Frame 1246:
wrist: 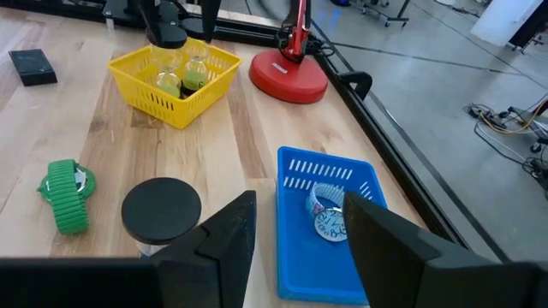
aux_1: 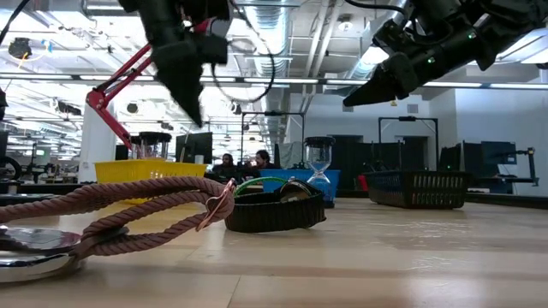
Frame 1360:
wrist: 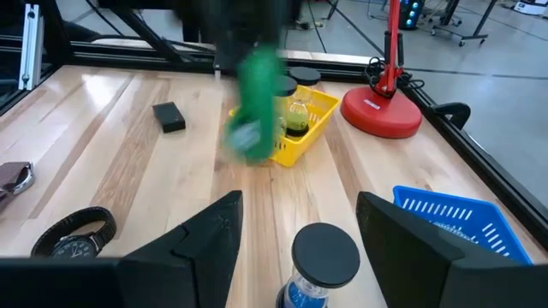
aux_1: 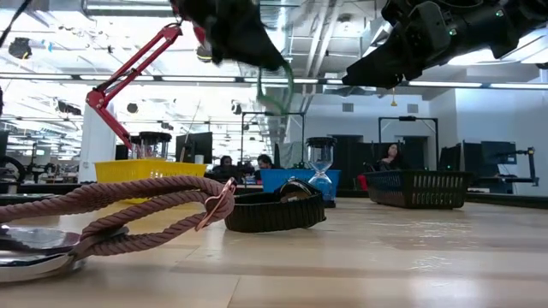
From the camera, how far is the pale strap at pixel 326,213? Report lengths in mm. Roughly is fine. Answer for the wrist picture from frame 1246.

289 mm

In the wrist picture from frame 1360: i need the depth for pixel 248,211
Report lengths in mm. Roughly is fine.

328 mm

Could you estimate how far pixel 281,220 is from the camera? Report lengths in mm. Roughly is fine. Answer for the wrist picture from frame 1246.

239 mm

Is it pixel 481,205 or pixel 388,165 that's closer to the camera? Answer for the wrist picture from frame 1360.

pixel 481,205

